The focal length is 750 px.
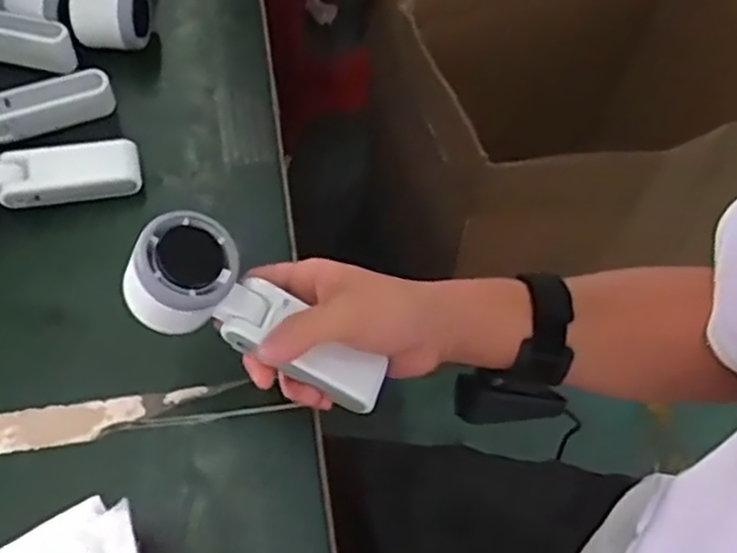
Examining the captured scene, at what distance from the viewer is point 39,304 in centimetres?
53.0

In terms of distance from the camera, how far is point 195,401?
1.659 ft

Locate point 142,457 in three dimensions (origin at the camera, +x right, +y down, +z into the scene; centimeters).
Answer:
(-14.8, 11.9, 48.7)

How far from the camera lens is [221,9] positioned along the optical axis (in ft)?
2.21

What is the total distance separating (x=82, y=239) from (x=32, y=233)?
0.04 metres

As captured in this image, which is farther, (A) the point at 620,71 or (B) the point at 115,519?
(A) the point at 620,71

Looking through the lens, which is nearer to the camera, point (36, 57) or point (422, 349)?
point (422, 349)

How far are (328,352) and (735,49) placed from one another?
954 mm

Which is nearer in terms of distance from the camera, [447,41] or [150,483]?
[150,483]

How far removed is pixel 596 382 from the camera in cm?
48.7

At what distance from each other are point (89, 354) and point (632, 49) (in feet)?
3.12

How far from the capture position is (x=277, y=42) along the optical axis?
4.245 ft

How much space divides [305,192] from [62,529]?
116.9 cm

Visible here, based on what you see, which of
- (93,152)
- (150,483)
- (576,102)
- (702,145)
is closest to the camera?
(150,483)

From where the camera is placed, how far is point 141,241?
0.41 metres

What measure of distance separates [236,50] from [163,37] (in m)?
0.07

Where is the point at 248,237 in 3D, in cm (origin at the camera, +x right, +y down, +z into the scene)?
(-9.3, -3.0, 58.0)

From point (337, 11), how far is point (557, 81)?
61.6 centimetres

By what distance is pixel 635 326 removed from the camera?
47.2 centimetres

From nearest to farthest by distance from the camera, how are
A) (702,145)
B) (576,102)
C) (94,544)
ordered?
(94,544)
(702,145)
(576,102)

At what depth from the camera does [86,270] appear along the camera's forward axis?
21.51 inches

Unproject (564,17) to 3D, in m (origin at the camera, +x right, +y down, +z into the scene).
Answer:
(0.283, -0.374, 1.107)

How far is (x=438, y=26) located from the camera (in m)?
1.13
